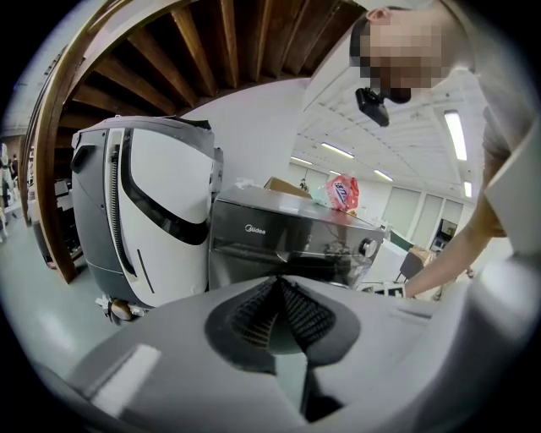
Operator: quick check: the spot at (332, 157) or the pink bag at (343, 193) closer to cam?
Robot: the pink bag at (343, 193)
